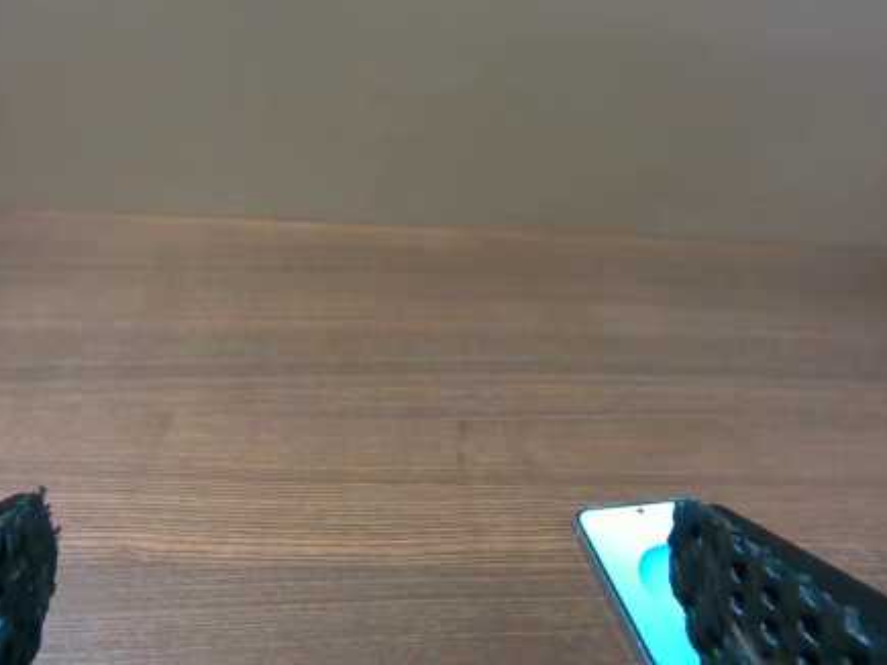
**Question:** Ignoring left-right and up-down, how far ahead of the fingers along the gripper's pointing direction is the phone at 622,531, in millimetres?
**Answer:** about 161 mm

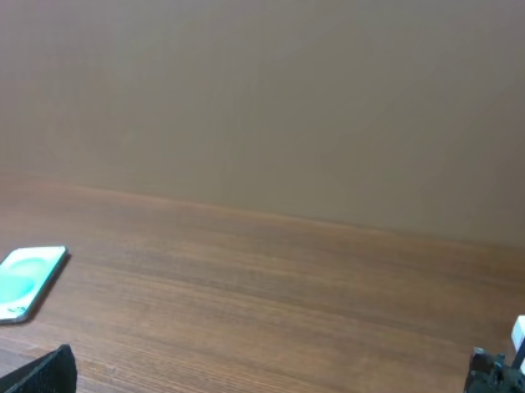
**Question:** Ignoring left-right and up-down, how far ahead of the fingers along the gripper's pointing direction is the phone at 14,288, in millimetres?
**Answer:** about 289 mm

